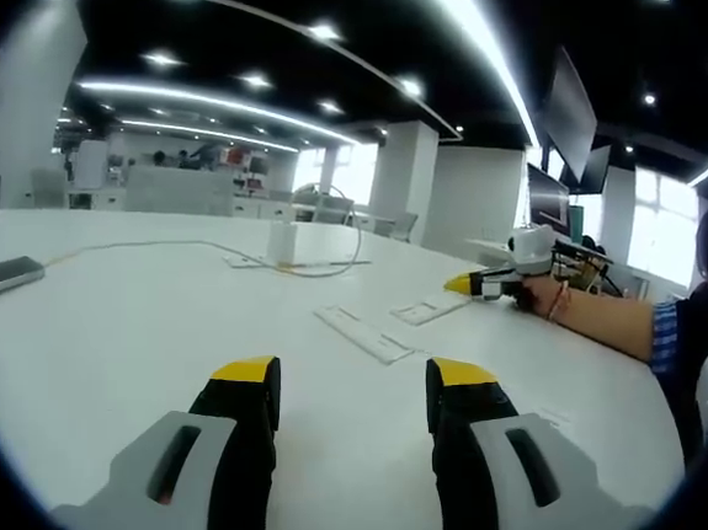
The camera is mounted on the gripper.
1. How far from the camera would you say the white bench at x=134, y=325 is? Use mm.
161
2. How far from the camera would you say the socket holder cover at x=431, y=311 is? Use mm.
331
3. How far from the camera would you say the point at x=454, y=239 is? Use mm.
4265
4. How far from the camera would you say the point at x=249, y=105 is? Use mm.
3894
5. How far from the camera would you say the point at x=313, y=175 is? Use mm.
5496
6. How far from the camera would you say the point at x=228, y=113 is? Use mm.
4085
